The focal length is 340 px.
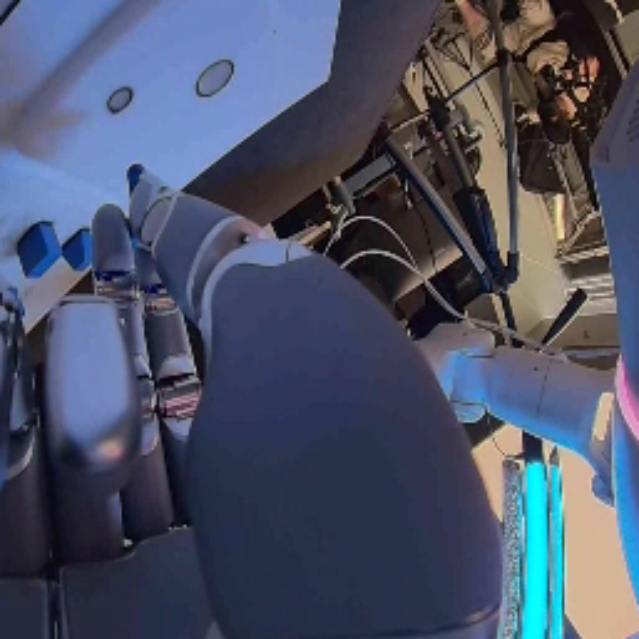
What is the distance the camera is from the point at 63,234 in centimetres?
15.6

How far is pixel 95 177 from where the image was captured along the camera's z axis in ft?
0.460

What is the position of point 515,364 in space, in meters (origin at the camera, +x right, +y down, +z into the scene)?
(0.297, 0.051, 0.469)

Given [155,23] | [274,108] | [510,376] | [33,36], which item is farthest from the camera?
[510,376]

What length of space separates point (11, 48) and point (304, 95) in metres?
0.217

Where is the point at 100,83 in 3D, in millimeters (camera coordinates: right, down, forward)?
(-78, -74, 95)

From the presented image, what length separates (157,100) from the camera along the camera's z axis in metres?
0.129

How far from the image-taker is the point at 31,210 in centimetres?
11.8

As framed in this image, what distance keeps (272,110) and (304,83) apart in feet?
0.097

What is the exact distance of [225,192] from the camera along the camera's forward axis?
12.79 inches

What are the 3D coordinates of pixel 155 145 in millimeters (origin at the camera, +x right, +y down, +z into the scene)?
(-86, -78, 159)

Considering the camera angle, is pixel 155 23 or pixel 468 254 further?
pixel 468 254

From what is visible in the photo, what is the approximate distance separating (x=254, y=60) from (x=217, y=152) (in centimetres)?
8.0

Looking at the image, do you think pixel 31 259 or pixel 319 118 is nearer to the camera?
pixel 31 259

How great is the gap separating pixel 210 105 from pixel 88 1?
98 mm

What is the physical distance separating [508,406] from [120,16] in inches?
21.67

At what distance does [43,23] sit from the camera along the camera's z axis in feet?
0.204

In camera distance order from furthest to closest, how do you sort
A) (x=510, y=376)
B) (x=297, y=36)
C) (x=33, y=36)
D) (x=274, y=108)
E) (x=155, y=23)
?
(x=510, y=376)
(x=274, y=108)
(x=297, y=36)
(x=155, y=23)
(x=33, y=36)

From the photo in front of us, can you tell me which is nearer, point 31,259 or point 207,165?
point 31,259

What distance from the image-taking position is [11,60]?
0.202 ft

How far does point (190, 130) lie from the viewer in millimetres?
172

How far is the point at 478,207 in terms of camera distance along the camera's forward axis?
678 mm

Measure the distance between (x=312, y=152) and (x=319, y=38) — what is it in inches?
8.72
